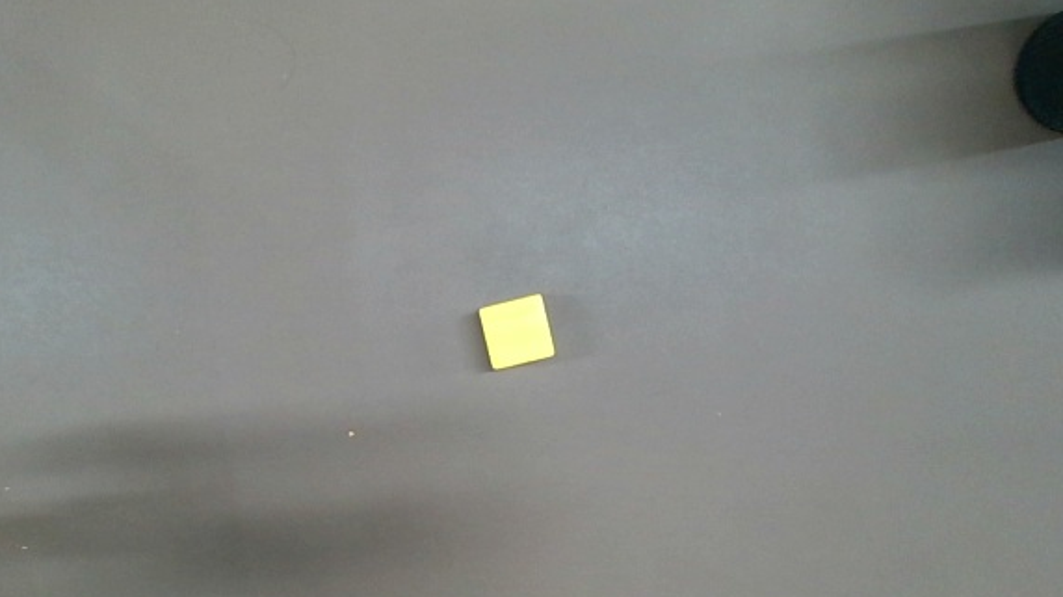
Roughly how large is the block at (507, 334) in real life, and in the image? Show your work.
Actual size ~ 5.7 cm
Edge pixels: (482, 341), (552, 323)
Size in the image = sqrt((552 - 482)**2 + (341 - 323)**2) = 72 px
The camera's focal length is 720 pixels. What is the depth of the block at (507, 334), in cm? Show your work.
Distance = focal length * actual size / size in the image = 720 * 5.7 / 72 = 57.0 cm
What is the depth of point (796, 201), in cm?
57.7
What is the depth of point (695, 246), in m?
0.585
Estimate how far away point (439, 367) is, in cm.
60.5
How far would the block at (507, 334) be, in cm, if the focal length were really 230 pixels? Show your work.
Distance = focal length * actual size / size in the image = 230 * 5.7 / 72 = 18.2 cm
